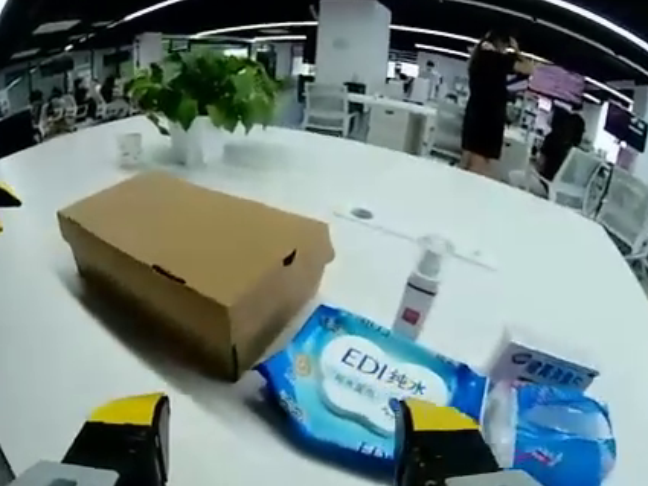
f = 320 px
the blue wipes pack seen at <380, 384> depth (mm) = 230
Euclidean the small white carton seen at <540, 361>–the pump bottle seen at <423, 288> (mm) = 137
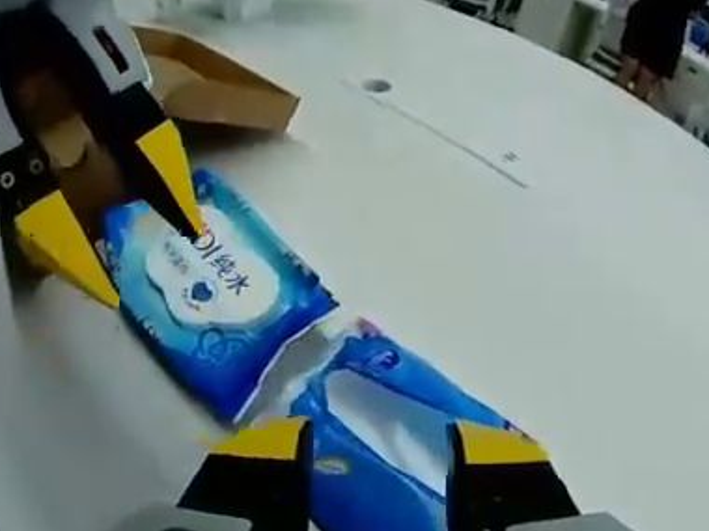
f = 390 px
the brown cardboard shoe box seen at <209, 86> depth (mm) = 285
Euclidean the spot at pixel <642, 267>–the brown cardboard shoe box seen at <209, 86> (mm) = 450
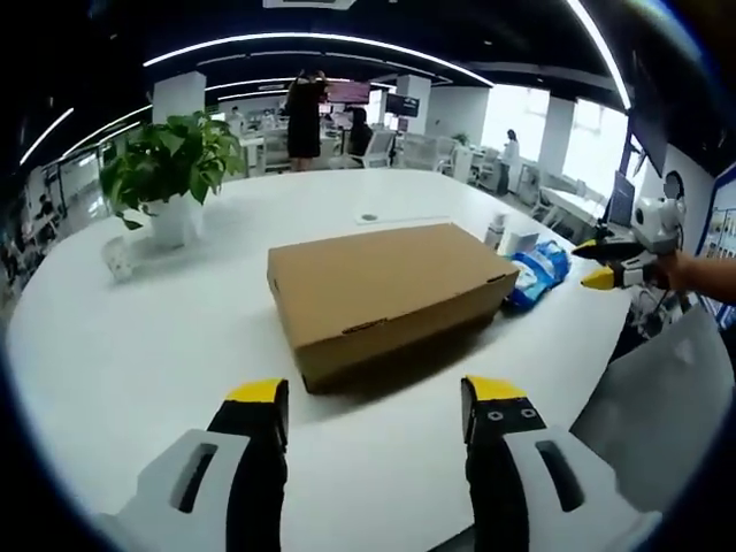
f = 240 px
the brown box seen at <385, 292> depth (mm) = 232
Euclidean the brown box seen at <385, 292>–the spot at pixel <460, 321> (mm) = 109
